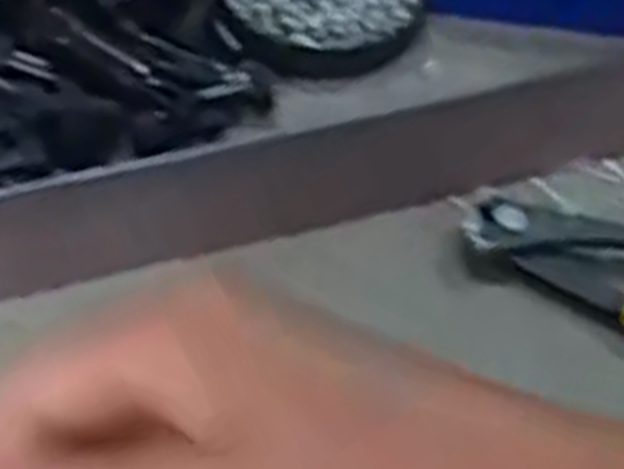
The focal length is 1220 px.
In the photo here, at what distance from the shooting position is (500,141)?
0.47m

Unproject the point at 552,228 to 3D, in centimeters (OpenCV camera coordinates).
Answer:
(8.5, -0.2, 44.1)

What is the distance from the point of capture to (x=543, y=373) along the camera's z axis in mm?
415

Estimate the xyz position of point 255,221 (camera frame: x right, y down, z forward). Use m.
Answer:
(-0.021, -0.005, 0.440)

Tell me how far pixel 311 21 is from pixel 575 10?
0.398ft

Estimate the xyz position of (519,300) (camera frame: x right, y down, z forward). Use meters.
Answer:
(0.071, 0.023, 0.426)

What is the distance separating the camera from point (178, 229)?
0.43m

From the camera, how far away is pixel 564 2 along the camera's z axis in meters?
0.55

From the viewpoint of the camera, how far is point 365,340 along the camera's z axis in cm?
26.6

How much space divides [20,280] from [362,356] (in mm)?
190

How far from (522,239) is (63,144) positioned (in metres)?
0.17

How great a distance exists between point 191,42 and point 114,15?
3.2 centimetres

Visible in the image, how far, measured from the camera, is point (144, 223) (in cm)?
42.8

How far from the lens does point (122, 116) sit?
1.482ft

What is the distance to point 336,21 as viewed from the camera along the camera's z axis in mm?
518

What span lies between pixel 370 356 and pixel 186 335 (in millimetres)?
42

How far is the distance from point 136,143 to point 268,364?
9.03 inches

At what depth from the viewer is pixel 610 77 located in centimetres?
48.2
